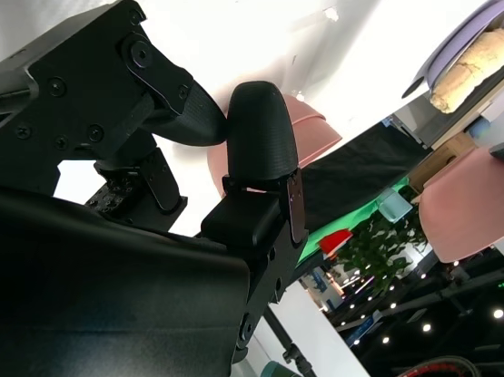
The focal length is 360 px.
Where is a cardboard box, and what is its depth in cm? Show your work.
Location: (459, 143)
Opposite edges: (411, 185), (469, 136)
Apparent size = √((469 - 411)² + (185 - 136)²) = 76 px
Physical size ≈ 40.0 cm
Depth = focal length · physical size / apparent size = 360 · 40.0 / 76 = 189.5 cm
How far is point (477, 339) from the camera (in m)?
3.618
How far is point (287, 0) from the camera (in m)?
0.258
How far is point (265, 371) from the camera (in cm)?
175.2
